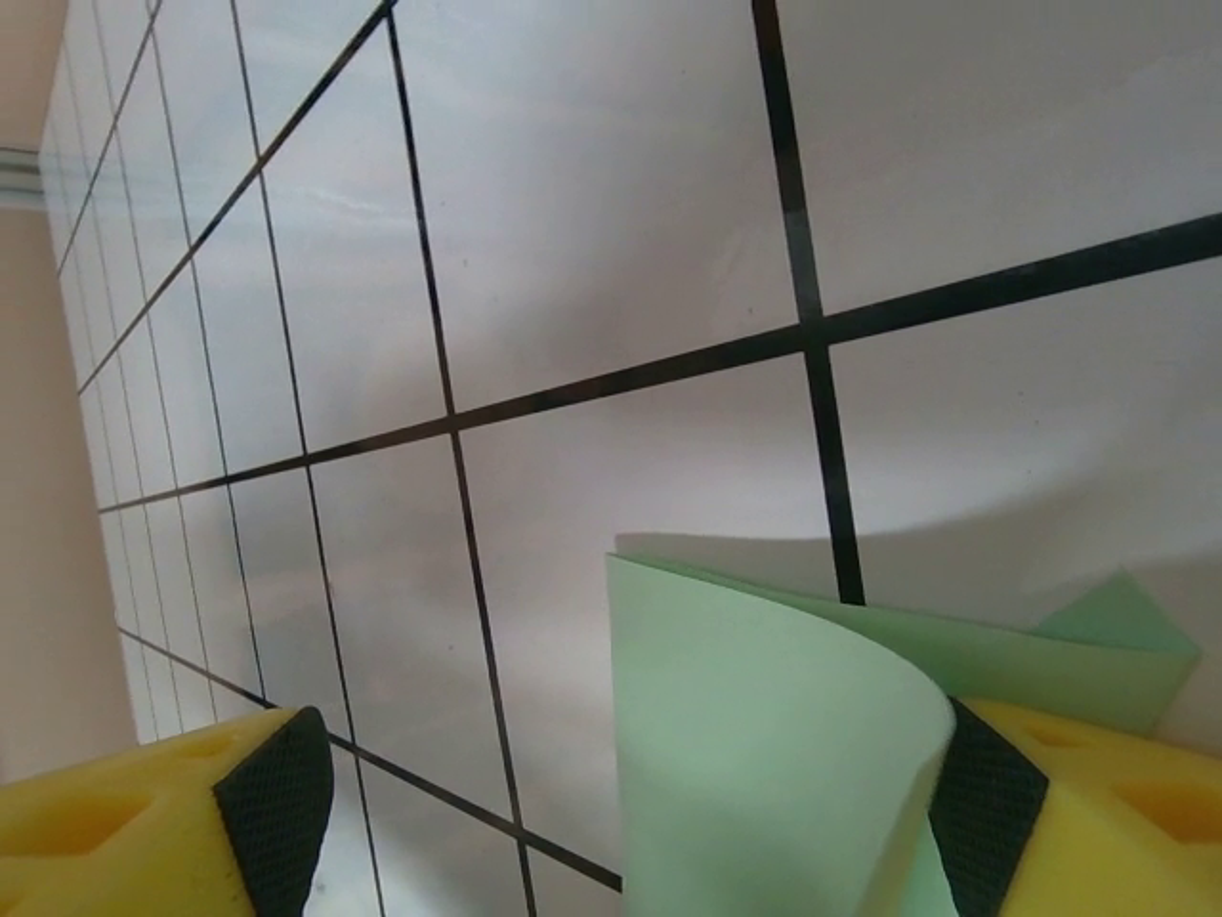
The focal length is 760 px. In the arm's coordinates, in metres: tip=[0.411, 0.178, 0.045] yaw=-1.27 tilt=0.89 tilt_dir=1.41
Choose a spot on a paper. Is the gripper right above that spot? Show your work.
Paper: pixel (783, 744)
Spot straight below the gripper: (774, 679)
Gap right in the image ≈ 0.001 m
Gap up in the image ≈ -0.010 m
Image right, in the arm's axes = (cos(yaw), sin(yaw)) = (cos(-1.27), sin(-1.27)) = (0.296, -0.955)
Image up, in the arm's axes = (-sin(yaw), cos(yaw)) = (0.955, 0.296)
Move = gap right × image right + gap up × image up = 0.001 × (0.296, -0.955) + (-0.010) × (0.955, 0.296) = (-0.009, -0.004) m
New position = tip + move = (0.411, 0.178) + (-0.009, -0.004) = (0.402, 0.174) m
Length of the move = √((-0.009)² + (-0.004)²) = 0.010 m
Lined up (within 0.02 m)? 0.010 < 0.02, so yes
